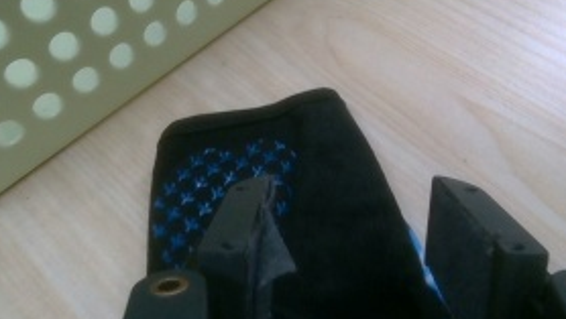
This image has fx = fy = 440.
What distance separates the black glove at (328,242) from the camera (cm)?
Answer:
12.3
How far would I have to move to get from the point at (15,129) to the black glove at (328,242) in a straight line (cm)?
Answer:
10.7
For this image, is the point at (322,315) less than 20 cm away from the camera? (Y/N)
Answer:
Y
